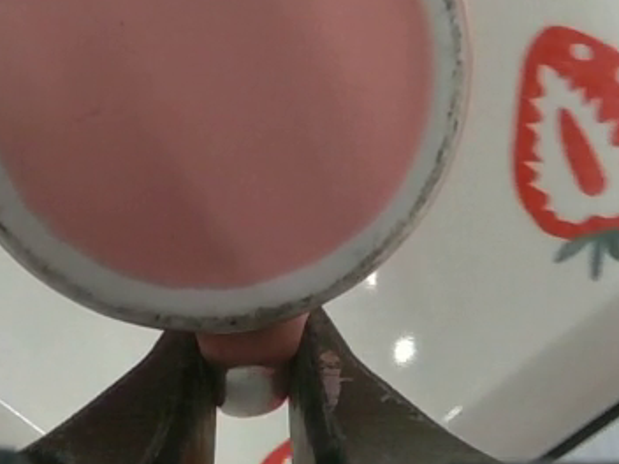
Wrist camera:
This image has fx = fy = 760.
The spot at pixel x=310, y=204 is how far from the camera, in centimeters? ~8.9 centimeters.
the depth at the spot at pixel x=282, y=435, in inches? ~9.5 inches.
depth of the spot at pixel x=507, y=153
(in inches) ~8.0 inches.
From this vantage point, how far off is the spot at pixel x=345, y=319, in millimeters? ~224 millimeters.
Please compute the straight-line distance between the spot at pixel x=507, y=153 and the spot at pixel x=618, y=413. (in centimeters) ~8.1 centimeters.
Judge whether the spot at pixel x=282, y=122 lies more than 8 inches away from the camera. No.
